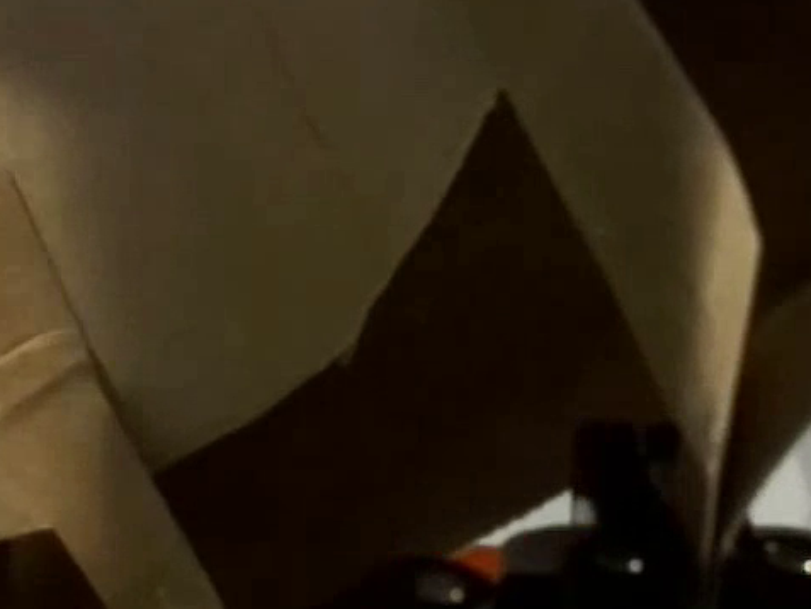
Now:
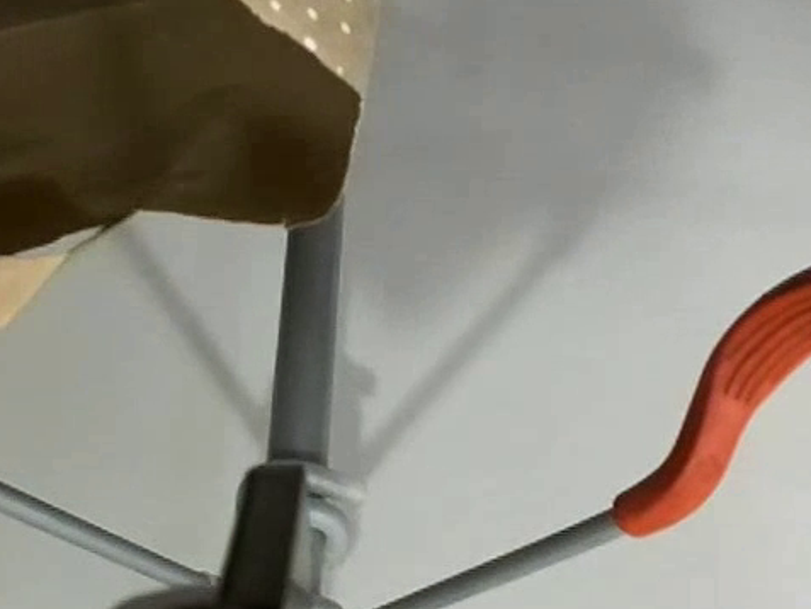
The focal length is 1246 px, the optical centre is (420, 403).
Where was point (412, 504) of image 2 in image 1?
out of view
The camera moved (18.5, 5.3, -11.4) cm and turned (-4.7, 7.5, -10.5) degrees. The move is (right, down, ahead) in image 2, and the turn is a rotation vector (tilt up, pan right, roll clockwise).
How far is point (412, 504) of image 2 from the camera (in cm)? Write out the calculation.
In image 1: out of view, so can't triangulate
Estimated depth ≈ 72.1 cm
